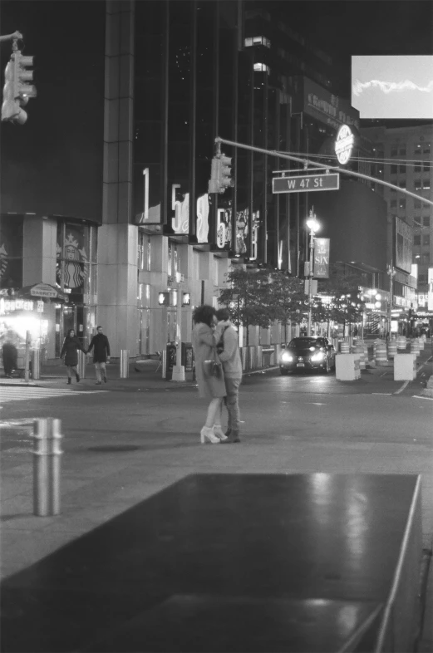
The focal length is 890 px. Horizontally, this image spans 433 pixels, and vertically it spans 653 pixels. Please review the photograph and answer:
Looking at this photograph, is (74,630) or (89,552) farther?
(89,552)

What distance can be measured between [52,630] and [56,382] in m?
26.9

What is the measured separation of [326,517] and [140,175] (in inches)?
1672

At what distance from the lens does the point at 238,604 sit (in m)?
3.35

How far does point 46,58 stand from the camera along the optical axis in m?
43.2

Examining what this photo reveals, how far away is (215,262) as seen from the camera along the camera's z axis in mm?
61812

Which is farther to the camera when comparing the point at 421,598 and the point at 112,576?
the point at 421,598

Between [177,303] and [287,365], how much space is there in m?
6.52

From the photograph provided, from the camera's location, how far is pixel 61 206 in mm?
42250

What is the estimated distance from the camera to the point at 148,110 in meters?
46.8

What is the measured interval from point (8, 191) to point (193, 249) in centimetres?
1764

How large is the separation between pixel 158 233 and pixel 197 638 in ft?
155

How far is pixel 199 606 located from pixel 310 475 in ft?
9.92

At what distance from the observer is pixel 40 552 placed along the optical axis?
6.75 m

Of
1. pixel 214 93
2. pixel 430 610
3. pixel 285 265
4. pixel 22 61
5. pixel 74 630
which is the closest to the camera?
pixel 74 630

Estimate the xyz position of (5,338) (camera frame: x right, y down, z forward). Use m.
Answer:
(-7.79, 0.44, 33.00)

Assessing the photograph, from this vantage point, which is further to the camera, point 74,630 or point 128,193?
point 128,193

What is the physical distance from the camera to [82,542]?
438 centimetres

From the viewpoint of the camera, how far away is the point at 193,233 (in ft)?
167

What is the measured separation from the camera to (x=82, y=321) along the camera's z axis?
45969 mm

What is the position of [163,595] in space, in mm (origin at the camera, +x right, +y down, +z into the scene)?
(-207, 1047, 3482)

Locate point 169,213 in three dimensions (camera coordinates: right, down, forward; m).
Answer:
(-2.59, -6.21, 48.94)

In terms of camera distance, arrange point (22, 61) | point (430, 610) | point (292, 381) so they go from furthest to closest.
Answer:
point (292, 381)
point (22, 61)
point (430, 610)
